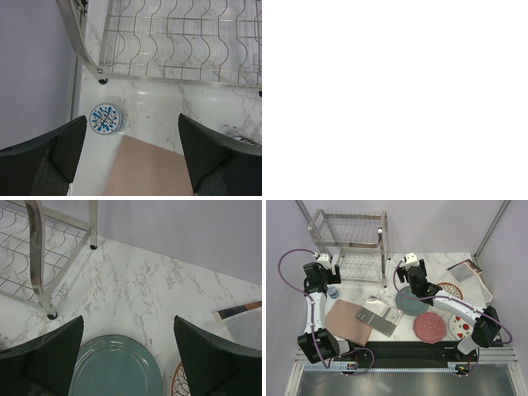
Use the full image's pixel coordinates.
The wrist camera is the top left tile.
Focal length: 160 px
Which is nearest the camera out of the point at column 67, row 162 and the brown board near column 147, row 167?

point at column 67, row 162

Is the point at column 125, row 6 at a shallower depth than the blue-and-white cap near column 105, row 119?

nope

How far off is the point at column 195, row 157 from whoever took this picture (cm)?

11

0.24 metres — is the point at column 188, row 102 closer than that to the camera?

nope

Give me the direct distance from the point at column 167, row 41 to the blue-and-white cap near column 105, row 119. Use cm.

25

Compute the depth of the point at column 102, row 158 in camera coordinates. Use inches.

14

